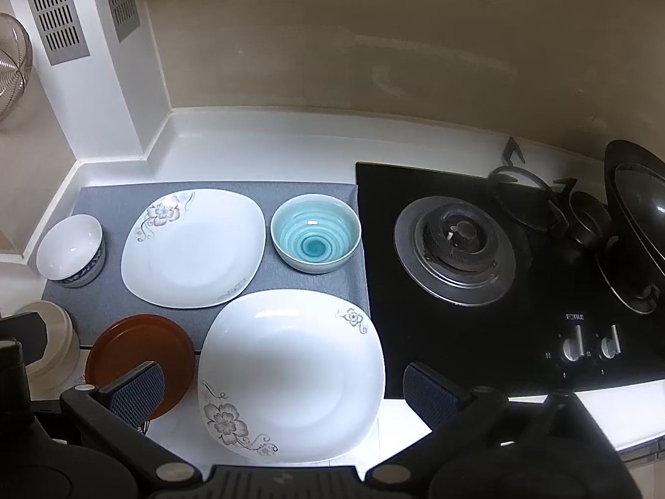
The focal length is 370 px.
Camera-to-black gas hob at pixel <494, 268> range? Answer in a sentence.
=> The black gas hob at pixel <494, 268> has a depth from the camera of 19.1 inches.
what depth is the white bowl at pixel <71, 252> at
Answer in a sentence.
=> In this image, the depth of the white bowl at pixel <71, 252> is roughly 19.1 inches.
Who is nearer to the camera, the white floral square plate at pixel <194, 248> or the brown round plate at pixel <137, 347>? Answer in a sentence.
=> Of the white floral square plate at pixel <194, 248> and the brown round plate at pixel <137, 347>, the one in front from the camera's view is the brown round plate.
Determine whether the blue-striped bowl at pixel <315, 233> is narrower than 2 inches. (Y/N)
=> N.
